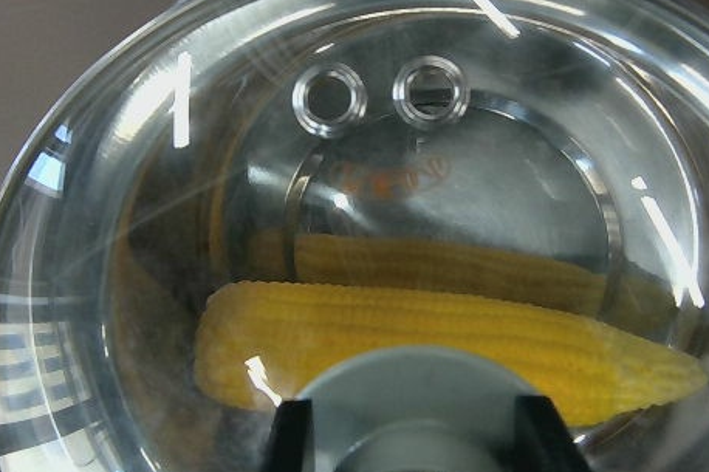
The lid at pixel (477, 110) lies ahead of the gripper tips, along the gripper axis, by 10.6 cm.
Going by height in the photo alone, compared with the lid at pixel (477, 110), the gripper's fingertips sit lower.
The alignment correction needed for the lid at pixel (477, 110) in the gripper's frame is 3.0 cm right and 7.2 cm up.
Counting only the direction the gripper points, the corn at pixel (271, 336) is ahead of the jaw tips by 10.3 cm.
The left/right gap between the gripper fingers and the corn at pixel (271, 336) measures 4.5 cm left.
